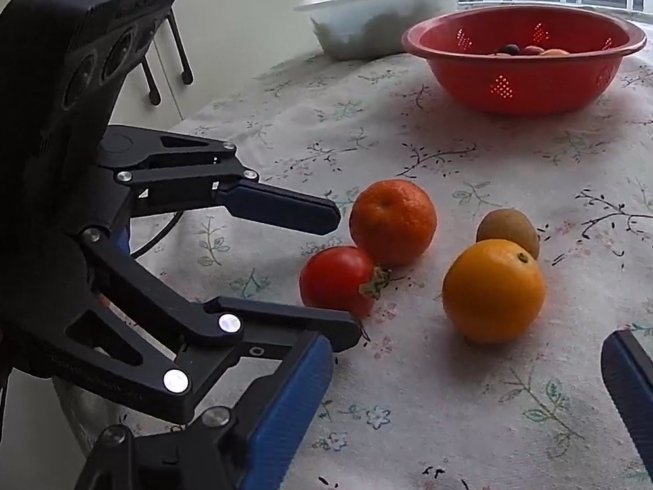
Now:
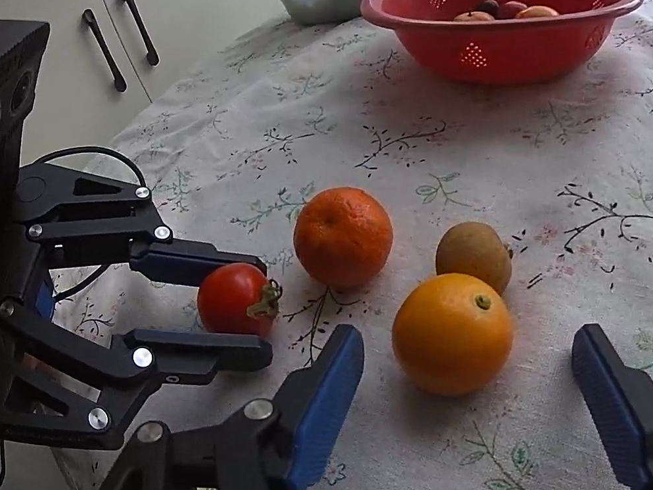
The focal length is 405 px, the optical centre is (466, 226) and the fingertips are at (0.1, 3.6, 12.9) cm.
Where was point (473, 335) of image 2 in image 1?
[515, 283]
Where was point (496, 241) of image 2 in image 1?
[528, 222]
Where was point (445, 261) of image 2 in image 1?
[486, 235]
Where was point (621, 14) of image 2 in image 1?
[627, 54]
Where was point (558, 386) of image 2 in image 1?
[583, 337]
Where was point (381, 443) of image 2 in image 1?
[425, 391]
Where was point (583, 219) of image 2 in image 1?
[596, 214]
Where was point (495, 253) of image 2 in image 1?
[527, 231]
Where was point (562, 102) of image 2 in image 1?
[576, 131]
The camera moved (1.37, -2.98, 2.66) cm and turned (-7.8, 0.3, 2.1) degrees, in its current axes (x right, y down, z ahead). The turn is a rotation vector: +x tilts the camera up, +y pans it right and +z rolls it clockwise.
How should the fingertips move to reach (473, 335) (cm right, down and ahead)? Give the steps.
Match in image 1: (515, 283)
Lens distortion: small
With the camera's turn undone = (515, 283) rotated by (7.8, -0.3, -2.1) degrees = (513, 226)
Disparity in y = 226 − 335 = -109 px
Pixels from centre = 226 − 226 = 0 px
Depth = (focal length × move down − pixels from centre × move ahead) ÷ disparity = (405 × (-2.98) − 0 × 2.66) ÷ (-109) = (-1206.9 − 0) ÷ (-109) = -1206.9 ÷ (-109) = 11.1 cm
Right of the camera = (x − centre x) × depth ÷ focal length = (473 − 466) × 11.1 ÷ 405 = 0.2 cm
Down from the camera = (y − centre y) × depth ÷ focal length = (335 − 226) × 11.1 ÷ 405 = 3.0 cm
Offset = (right, down, depth) − fingertips = (0.2, 3.0, 11.1) − (0.1, 3.6, 12.9) = (0.1, -0.6, -1.8) cm
Would the fingertips close on that exact spot? maybe
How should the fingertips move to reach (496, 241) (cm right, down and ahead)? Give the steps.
Match in image 1: (528, 222)
Lens distortion: small
With the camera's turn undone = (528, 222) rotated by (7.8, -0.3, -2.1) degrees = (525, 164)
Disparity in y = 164 − 241 = -77 px
Pixels from centre = 164 − 226 = -62 px
Depth = (focal length × move down − pixels from centre × move ahead) ÷ disparity = (405 × (-2.98) − (-62) × 2.66) ÷ (-77) = (-1206.9 − (-164.92)) ÷ (-77) = -1041.98 ÷ (-77) = 13.5 cm
Right of the camera = (x − centre x) × depth ÷ focal length = (496 − 466) × 13.5 ÷ 405 = 1.0 cm
Down from the camera = (y − centre y) × depth ÷ focal length = (241 − 226) × 13.5 ÷ 405 = 0.5 cm
Offset = (right, down, depth) − fingertips = (1.0, 0.5, 13.5) − (0.1, 3.6, 12.9) = (0.9, -3.1, 0.6) cm
Would the fingertips close on that exact spot? no
